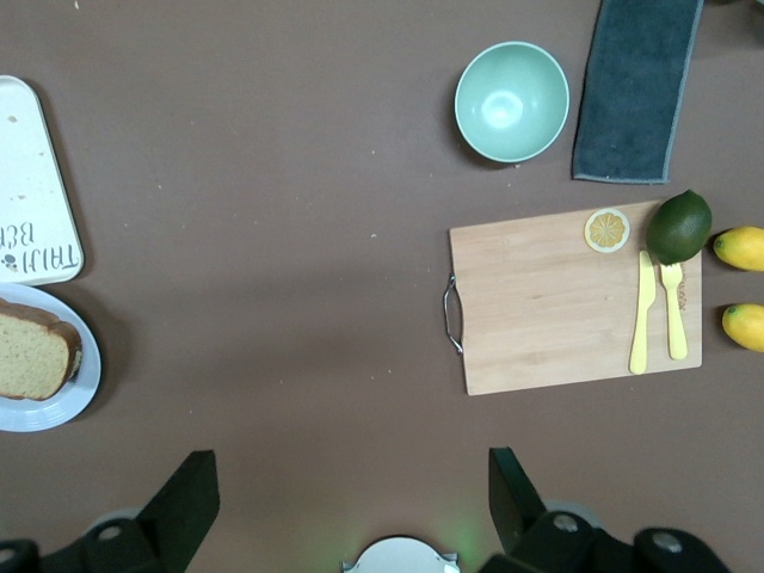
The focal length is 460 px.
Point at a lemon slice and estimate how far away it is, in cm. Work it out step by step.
Pixel: (605, 232)
Endpoints: (585, 230), (629, 230)
Size in the image = 629 - 585 = 44 px
Physical size ~ 5.8 cm
Distance from the camera = focal length * physical size / size in the image = 460 * 5.8 / 44 = 60.6 cm
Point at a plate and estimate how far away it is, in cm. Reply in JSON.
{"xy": [19, 414], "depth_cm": 65.4}
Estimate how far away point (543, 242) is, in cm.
61.3
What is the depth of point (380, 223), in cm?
61.9
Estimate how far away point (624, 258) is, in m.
0.615
